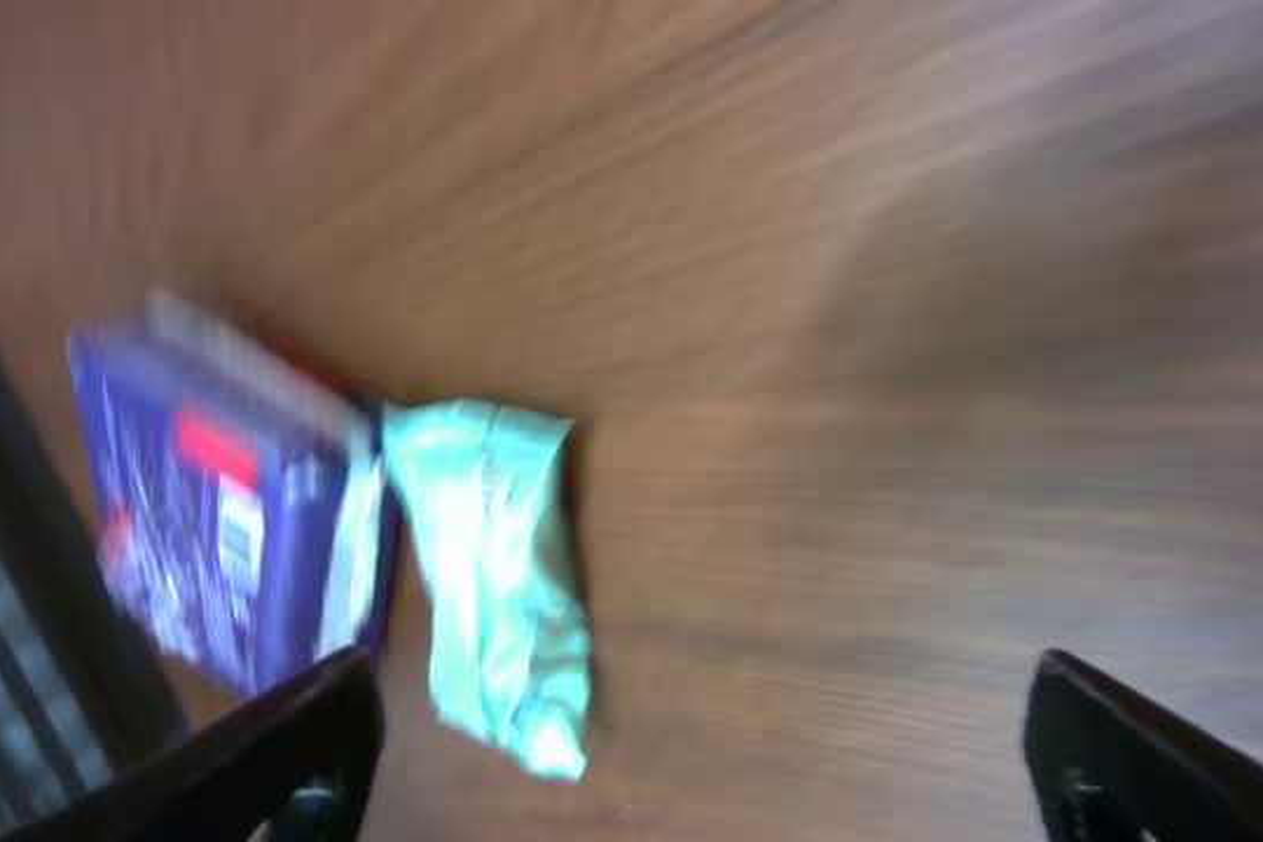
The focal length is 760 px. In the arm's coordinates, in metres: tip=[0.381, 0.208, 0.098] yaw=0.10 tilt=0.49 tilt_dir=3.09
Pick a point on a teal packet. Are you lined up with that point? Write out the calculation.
Teal packet: at (475, 452)
Going straight down, the gripper lands at: (908, 427)
Offset right in the image ~ -0.120 m
Offset up in the image ~ -0.023 m
Image right, in the arm's axes = (cos(yaw), sin(yaw)) = (cos(0.10), sin(0.10)) = (0.995, 0.100)
Image up, in the arm's axes = (-sin(yaw), cos(yaw)) = (-0.100, 0.995)
Move = offset right * image right + offset up * image up = -0.120 * (0.995, 0.100) + (-0.023) * (-0.100, 0.995) = (-0.117, -0.035) m
Target = tip + move = (0.381, 0.208) + (-0.117, -0.035) = (0.264, 0.173) m
Distance to move = sqrt((-0.117)**2 + (-0.035)**2) = 0.122 m
Lined up (within 0.02 m)? 0.122 >= 0.02, so no
